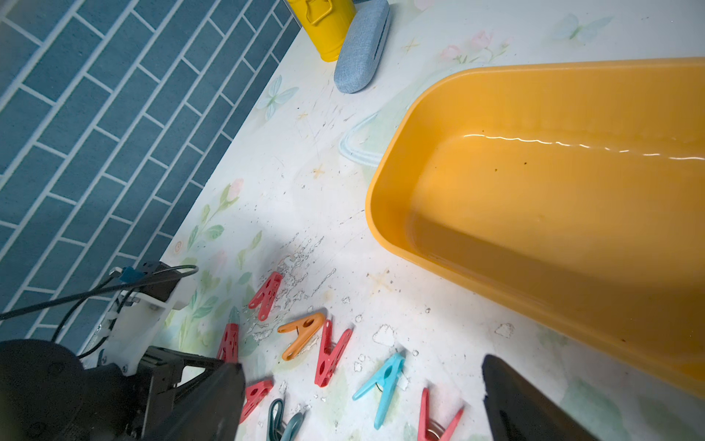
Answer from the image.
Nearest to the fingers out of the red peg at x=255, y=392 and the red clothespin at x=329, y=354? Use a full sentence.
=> Of the red peg at x=255, y=392 and the red clothespin at x=329, y=354, the fingers are closer to the red clothespin.
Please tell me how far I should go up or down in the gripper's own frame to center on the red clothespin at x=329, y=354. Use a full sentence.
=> In the gripper's own frame, the vertical correction needed to align with the red clothespin at x=329, y=354 is 0.128 m down.
